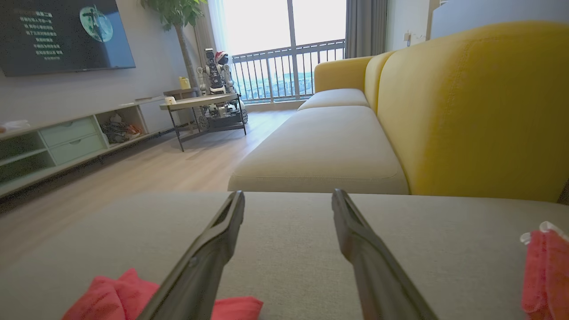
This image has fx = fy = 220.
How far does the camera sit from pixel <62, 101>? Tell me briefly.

201 cm, roughly.

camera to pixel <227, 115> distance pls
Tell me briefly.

Looks like 297 cm.

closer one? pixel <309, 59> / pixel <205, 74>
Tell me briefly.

Pretty sure it's pixel <205, 74>.

